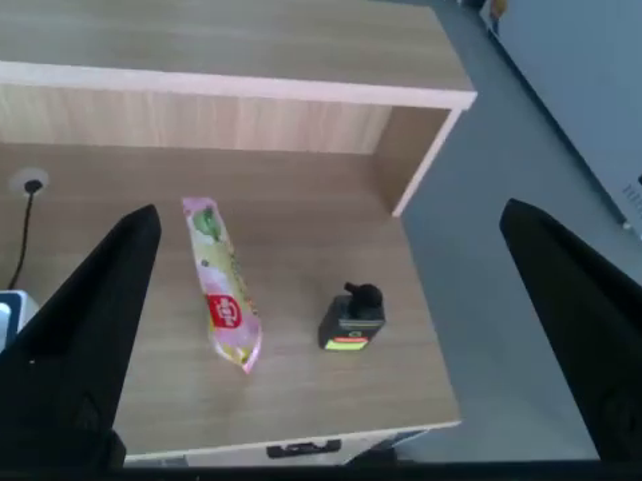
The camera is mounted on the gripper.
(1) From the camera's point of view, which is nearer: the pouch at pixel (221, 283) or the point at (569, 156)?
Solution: That would be the pouch at pixel (221, 283).
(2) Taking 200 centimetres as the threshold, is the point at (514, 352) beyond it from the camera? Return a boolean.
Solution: false
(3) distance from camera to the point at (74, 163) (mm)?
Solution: About 628 millimetres.
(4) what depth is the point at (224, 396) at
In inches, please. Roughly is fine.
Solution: 20 inches or so.
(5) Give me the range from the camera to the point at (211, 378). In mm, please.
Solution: Around 521 millimetres.
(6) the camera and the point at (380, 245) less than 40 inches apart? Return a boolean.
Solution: true
